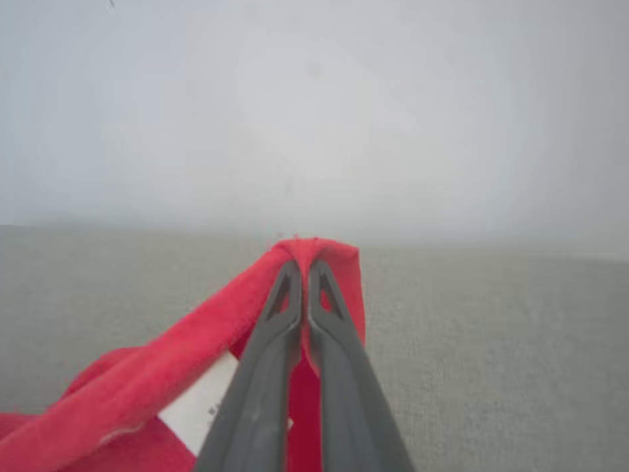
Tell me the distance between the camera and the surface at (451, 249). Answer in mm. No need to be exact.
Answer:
approx. 489 mm
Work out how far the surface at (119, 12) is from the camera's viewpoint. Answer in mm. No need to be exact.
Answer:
approx. 407 mm
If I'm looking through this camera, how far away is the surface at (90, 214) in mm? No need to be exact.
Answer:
approx. 614 mm
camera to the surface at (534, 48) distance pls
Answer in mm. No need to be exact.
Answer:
approx. 340 mm
